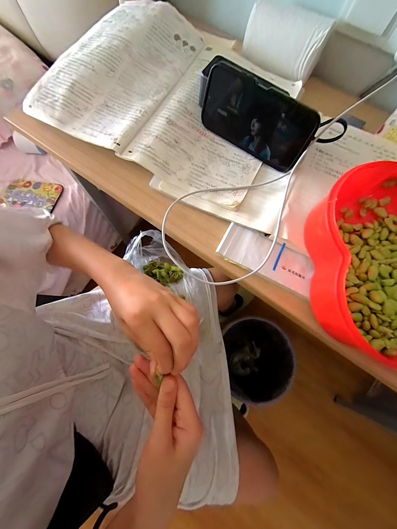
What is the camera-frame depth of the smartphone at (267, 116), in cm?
29.3
